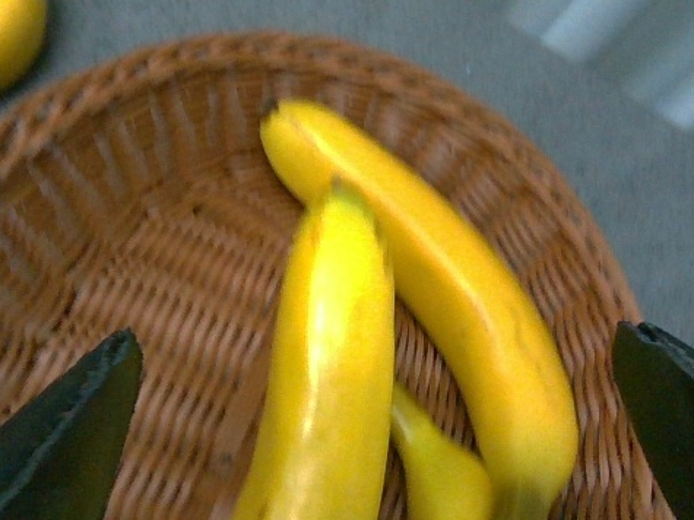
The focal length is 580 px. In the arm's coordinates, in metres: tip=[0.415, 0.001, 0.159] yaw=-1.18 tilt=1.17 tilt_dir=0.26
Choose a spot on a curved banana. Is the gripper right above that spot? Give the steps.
Curved banana: at (449, 488)
Spot straight below the gripper: (258, 439)
Error right in the picture ≈ 0.076 m
Error up in the picture ≈ -0.001 m
Picture right, in the arm's axes = (cos(yaw), sin(yaw)) = (cos(-1.18), sin(-1.18)) = (0.381, -0.925)
Picture up, in the arm's axes = (-sin(yaw), cos(yaw)) = (0.925, 0.381)
Move = error right × picture right + error up × picture up = 0.076 × (0.381, -0.925) + (-0.001) × (0.925, 0.381) = (0.028, -0.071) m
New position = tip + move = (0.415, 0.001) + (0.028, -0.071) = (0.443, -0.070) m
Distance to move = √(0.028² + (-0.071)²) = 0.076 m
Lined up (within 0.02 m)? 0.076 ≥ 0.02, so no
